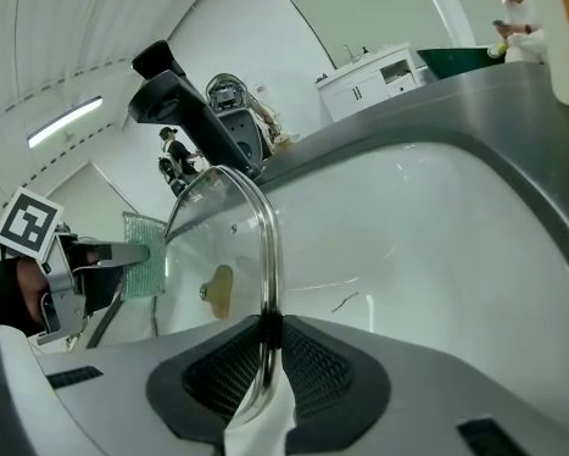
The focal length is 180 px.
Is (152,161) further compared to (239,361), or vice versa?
(152,161)

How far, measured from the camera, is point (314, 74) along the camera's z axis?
1.772 metres

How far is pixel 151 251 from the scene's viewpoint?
0.232 m

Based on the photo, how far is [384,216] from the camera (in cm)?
14.9

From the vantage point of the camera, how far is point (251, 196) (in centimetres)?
13.1

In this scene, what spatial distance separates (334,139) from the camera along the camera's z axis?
0.167 meters

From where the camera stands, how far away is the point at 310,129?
7.257 feet

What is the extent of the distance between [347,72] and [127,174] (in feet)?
13.816

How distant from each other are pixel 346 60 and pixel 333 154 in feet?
8.107

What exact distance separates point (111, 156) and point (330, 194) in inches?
177.71

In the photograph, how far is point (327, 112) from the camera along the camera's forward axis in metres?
2.037

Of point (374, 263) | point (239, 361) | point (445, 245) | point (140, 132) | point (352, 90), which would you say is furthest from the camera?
point (140, 132)

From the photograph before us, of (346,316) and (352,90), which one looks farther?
(352,90)

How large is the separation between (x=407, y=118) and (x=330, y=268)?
156mm

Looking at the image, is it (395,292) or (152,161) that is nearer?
(395,292)

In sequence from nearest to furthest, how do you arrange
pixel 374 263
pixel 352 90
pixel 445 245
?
pixel 445 245, pixel 374 263, pixel 352 90

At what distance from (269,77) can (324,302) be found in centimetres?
255.6

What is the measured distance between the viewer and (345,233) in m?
0.172

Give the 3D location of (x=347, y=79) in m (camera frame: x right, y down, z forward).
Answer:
(0.633, -1.438, 1.456)

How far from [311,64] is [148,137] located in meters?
3.086

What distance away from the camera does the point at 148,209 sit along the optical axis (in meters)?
3.345

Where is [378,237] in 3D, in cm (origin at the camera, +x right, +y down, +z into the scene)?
(8.6, 0.8, 15.8)

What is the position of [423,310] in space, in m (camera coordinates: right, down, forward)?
(0.125, 0.073, 0.135)
